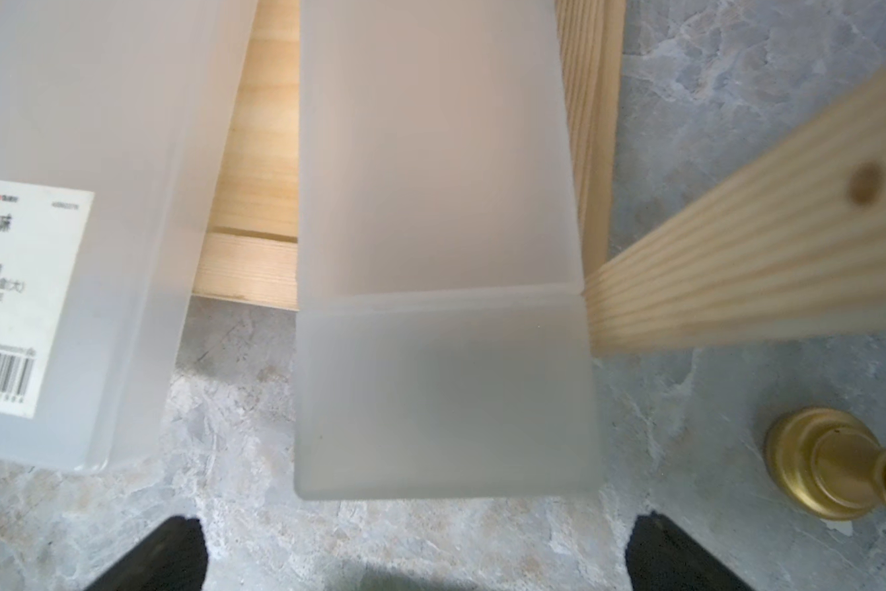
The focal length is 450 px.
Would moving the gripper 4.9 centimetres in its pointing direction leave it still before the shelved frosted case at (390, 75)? yep
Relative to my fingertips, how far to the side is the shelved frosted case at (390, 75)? left by 0.5 centimetres
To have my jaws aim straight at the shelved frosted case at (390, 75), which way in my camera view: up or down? up
